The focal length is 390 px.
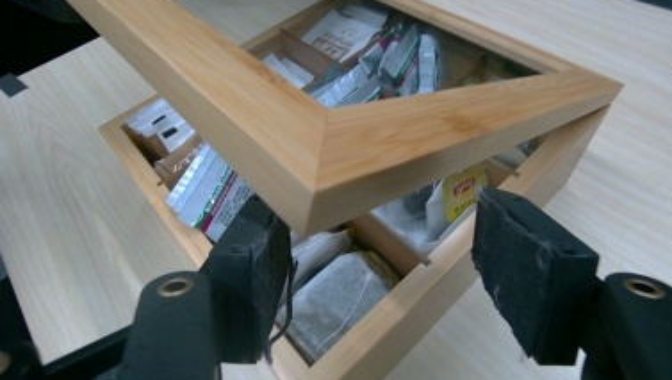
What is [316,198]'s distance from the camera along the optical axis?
0.236 feet

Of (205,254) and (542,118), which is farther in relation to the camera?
(205,254)

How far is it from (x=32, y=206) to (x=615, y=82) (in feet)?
1.438

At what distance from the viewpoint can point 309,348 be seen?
18.9 centimetres

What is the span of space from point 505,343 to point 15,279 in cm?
34.1

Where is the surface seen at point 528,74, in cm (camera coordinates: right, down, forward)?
(12.2, -7.4, 24.1)

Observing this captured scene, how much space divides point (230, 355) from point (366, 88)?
193 millimetres

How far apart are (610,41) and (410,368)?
36.0 cm

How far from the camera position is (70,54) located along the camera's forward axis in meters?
0.470

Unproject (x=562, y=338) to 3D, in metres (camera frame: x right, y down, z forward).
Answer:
(0.043, 0.028, 0.071)

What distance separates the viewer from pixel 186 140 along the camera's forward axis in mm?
270

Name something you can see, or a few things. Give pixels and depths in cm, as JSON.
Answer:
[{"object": "lid", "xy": [328, 163], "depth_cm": 7.8}]

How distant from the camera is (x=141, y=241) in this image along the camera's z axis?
29.5 centimetres

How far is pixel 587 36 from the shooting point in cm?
37.0

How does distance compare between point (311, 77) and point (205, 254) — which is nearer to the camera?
point (205, 254)

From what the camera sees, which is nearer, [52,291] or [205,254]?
[205,254]

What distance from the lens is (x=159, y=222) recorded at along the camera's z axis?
0.304 metres

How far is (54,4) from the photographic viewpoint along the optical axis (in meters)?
0.188
